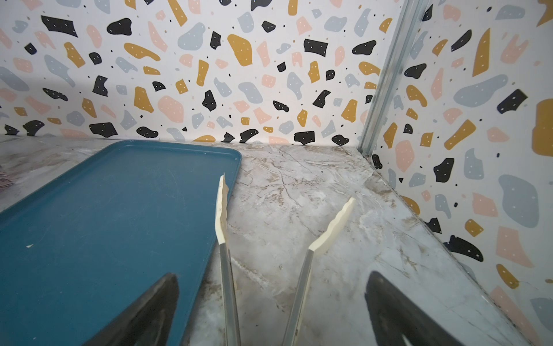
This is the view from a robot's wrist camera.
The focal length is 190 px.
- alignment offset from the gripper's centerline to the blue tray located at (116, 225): Left: 19.3cm / down: 7.8cm
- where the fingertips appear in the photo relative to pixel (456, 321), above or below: Above
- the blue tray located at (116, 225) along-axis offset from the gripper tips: 12.9cm
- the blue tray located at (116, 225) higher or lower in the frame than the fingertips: Higher
